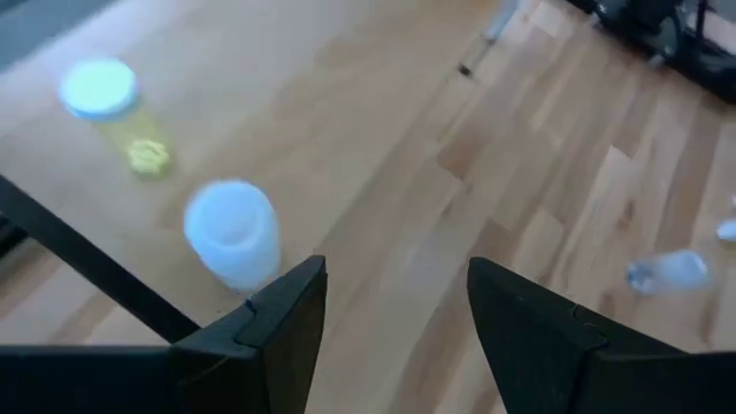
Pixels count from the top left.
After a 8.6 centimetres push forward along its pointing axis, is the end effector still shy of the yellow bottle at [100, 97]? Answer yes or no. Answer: No.
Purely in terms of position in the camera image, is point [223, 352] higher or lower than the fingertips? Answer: Lower.
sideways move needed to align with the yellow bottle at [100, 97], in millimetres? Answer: Left: 113 millimetres.
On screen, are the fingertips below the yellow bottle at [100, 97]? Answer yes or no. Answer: Yes.
